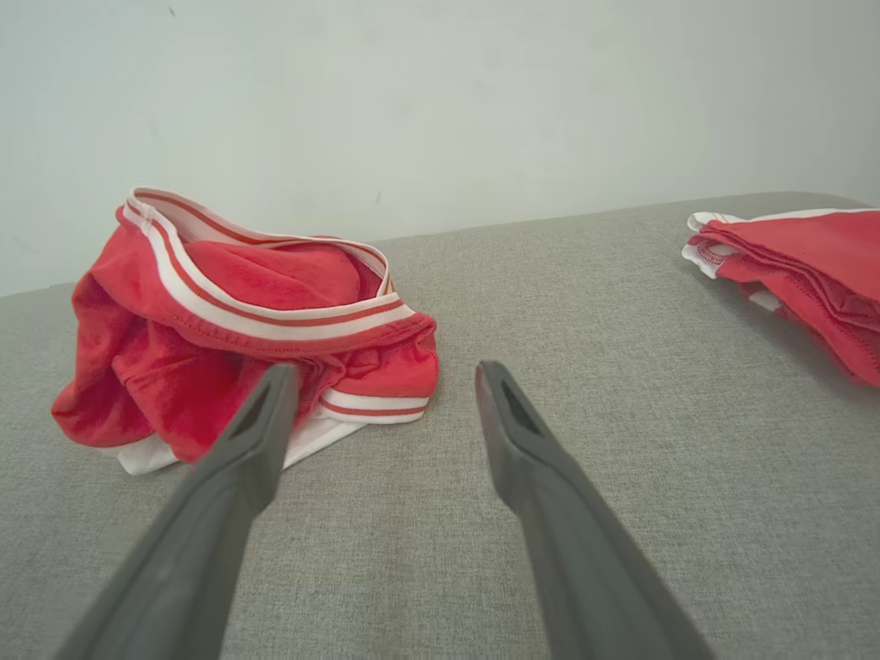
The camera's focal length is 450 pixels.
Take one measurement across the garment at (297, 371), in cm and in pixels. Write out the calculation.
Real span ≈ 16.7 cm
Opposite edges: (75, 312), (425, 406)
Span in the image = √((425 - 75)² + (406 - 312)²) = 362 px
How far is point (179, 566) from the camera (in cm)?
6.1
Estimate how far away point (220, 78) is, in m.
0.524
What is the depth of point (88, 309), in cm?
19.0
